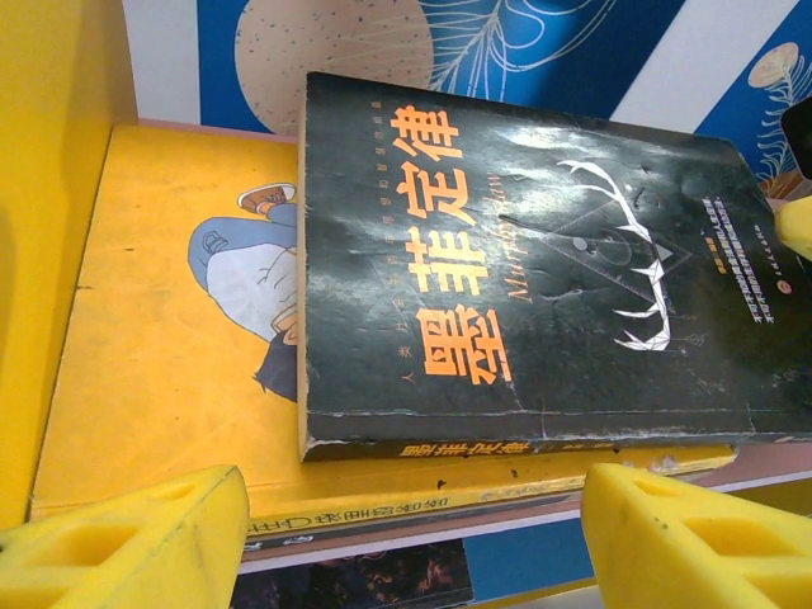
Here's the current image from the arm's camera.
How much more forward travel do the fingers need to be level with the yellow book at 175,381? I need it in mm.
44 mm or so.

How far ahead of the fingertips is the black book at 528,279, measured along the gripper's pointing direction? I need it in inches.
3.4 in in the pointing direction.

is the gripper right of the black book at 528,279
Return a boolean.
false

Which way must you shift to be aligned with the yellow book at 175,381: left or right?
Confirmed: left.

